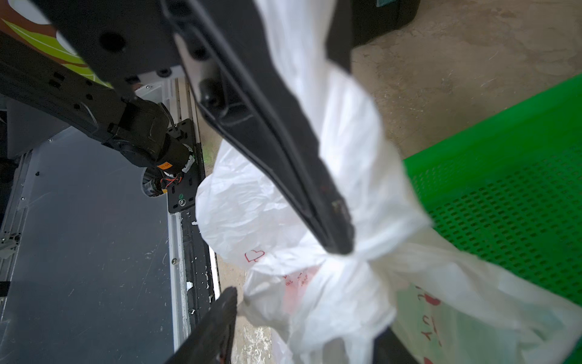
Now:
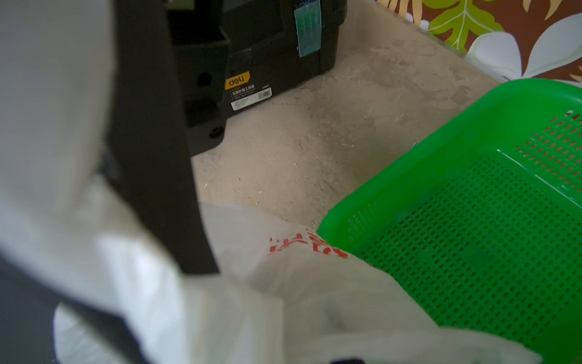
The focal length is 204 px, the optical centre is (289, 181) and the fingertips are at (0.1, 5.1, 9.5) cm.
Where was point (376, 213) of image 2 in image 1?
[438, 181]
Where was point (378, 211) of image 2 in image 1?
[441, 179]
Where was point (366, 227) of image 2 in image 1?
[423, 194]
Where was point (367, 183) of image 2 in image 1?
[429, 149]
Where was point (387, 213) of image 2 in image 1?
[450, 184]
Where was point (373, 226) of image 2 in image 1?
[431, 195]
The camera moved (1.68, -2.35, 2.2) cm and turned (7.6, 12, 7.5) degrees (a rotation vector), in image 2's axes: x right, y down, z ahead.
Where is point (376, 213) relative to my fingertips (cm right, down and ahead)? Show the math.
Same point in image 1: (438, 181)
Lens distortion: small, but non-square pixels can throw off triangulation
Estimated depth: about 26.5 cm
Right of the camera: about 11.3 cm
Down from the camera: about 3.9 cm
From the fingertips = (right, down, depth) - fingertips = (11.3, 3.9, 26.5) - (0.1, 5.1, 9.5) = (11.2, -1.2, 17.0) cm
If I closed now, would that point be between the fingertips? no
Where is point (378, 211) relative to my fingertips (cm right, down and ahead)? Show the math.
Same point in image 1: (441, 179)
Lens distortion: small, but non-square pixels can throw off triangulation
Estimated depth: about 26.4 cm
Right of the camera: about 11.5 cm
Down from the camera: about 3.6 cm
From the fingertips = (right, down, depth) - fingertips = (11.5, 3.6, 26.4) - (0.1, 5.1, 9.5) = (11.4, -1.5, 16.9) cm
If I closed now, would that point be between the fingertips? no
